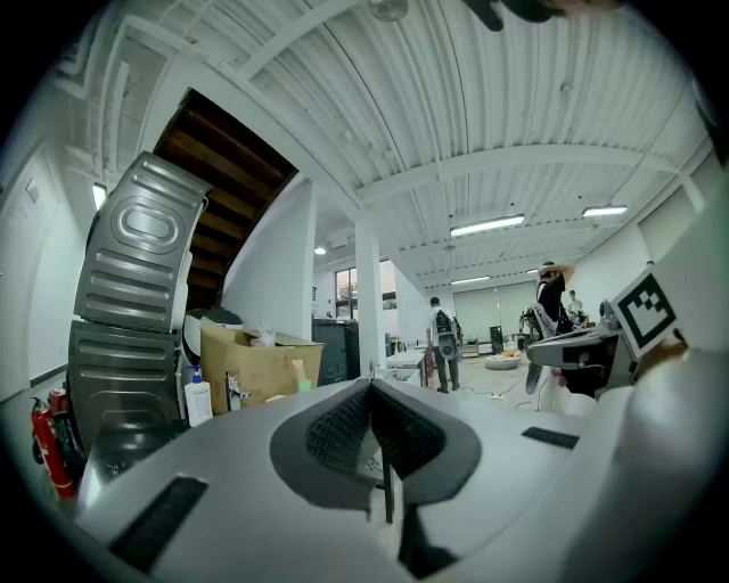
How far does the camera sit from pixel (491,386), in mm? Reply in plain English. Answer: Seen from the camera, pixel (491,386) lies at a depth of 2442 mm.
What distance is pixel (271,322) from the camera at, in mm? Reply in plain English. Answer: Looking through the camera, pixel (271,322) is about 1383 mm away.
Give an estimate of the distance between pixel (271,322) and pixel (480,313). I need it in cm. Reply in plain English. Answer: The distance separating pixel (271,322) and pixel (480,313) is roughly 606.8 cm.
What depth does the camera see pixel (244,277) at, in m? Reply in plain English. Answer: Pixel (244,277) appears at a camera distance of 1.823 m.
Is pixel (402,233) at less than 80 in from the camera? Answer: No.
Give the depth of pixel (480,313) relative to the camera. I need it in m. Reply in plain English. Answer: The z-distance from the camera to pixel (480,313) is 5.214 m.
